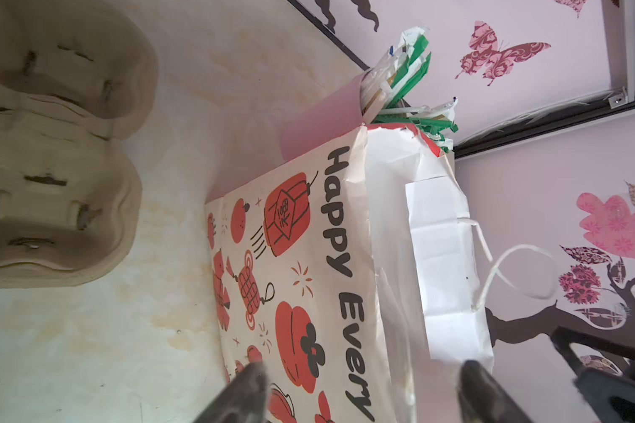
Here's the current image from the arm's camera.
vertical fingertip jog to the bag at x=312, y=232 in wrist frame (cm; use signs: + is up) ... +0.6
